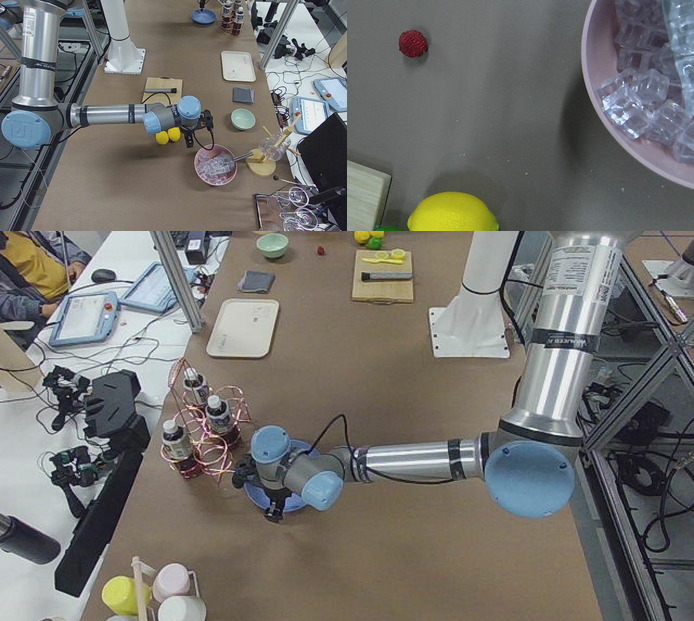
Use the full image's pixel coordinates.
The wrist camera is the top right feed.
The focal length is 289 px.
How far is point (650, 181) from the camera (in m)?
0.292
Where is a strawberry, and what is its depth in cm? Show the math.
Pixel: (413, 43)
Edges: (399, 43), (428, 43)
Span in the image = 428 - 399 = 29 px
Physical span: about 3.2 cm
Depth = focal length * physical span / span in the image = 289 * 3.2 / 29 = 31.9 cm
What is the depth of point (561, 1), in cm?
31.7
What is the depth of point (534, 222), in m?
0.313
